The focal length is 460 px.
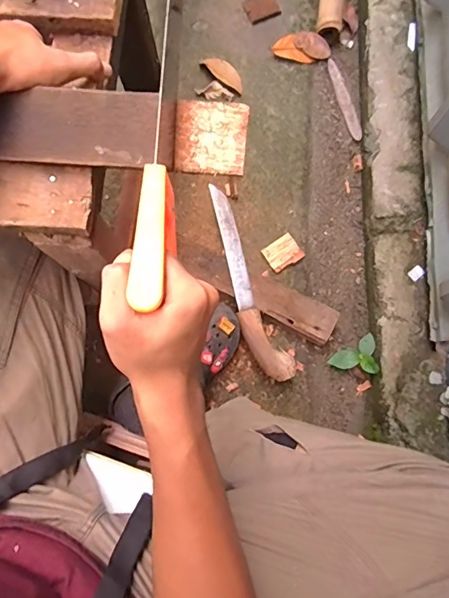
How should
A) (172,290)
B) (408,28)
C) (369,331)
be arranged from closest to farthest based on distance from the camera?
(172,290)
(369,331)
(408,28)

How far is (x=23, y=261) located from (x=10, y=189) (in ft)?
0.436

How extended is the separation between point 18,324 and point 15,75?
25.1 cm

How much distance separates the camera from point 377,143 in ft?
2.755

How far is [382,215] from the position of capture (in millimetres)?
807

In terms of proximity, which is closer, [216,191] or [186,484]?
[186,484]

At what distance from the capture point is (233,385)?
0.792 metres

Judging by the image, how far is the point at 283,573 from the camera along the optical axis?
0.450 meters

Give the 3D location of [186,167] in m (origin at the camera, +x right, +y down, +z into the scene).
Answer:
(-0.033, -0.114, 0.399)

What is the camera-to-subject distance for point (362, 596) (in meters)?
0.437

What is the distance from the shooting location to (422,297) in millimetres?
769

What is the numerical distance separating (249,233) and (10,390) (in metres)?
0.512

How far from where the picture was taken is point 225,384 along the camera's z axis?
2.601ft

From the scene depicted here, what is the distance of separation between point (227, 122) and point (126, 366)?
221mm

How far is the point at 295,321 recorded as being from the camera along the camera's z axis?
0.782 meters

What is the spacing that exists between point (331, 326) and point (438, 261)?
0.194 m

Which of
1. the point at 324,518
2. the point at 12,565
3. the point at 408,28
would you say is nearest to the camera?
the point at 12,565

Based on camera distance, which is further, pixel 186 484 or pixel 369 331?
pixel 369 331

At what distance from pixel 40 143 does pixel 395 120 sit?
0.678 metres

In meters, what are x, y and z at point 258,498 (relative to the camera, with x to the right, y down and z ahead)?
(0.037, 0.218, 0.500)

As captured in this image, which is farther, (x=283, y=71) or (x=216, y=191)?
(x=283, y=71)

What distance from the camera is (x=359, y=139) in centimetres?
90.1

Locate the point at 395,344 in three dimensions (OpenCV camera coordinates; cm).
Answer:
(28.1, 7.5, 75.9)
